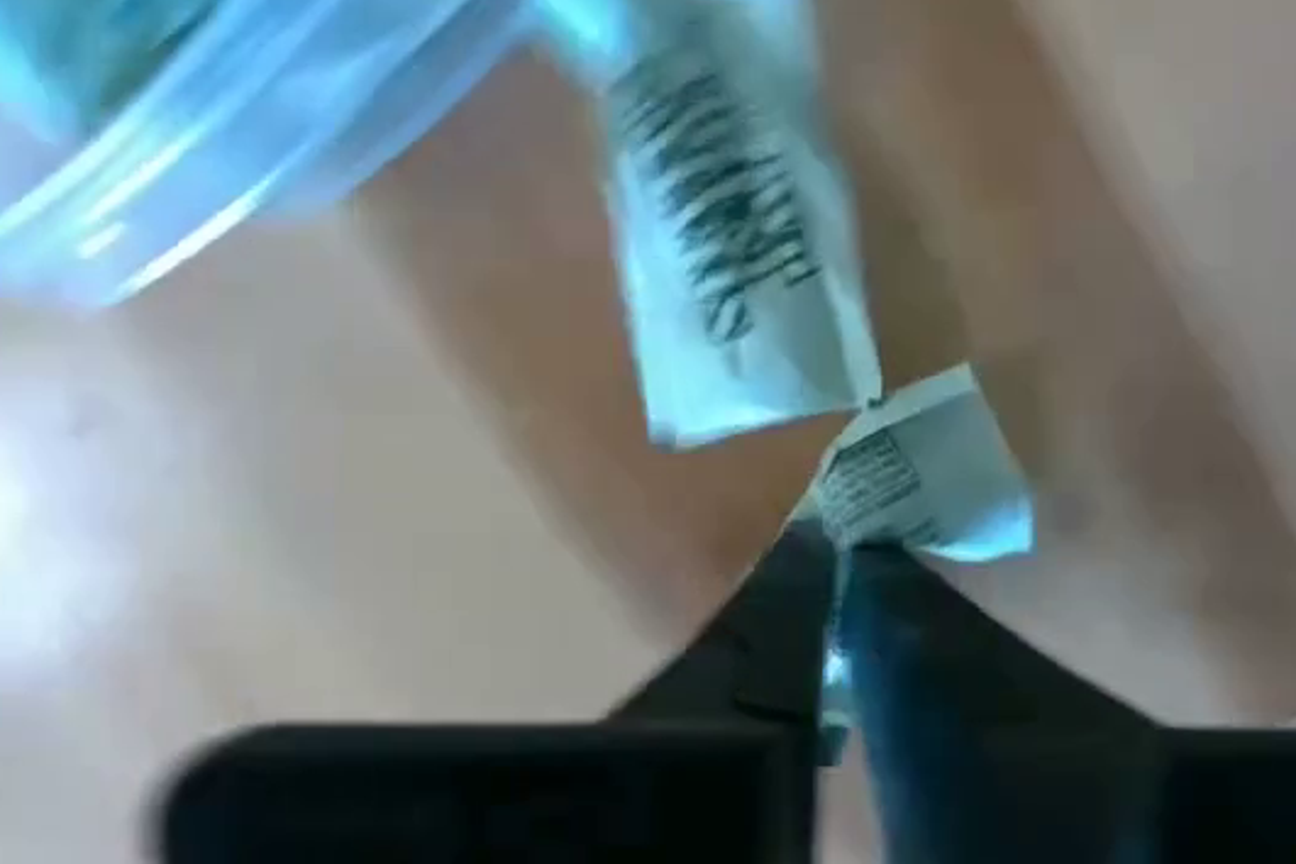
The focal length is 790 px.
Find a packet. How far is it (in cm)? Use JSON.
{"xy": [684, 54], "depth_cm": 8.1}
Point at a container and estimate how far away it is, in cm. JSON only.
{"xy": [320, 72], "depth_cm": 8.7}
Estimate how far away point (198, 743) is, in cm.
12.4
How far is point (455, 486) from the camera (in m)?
0.107
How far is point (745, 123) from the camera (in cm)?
8.1
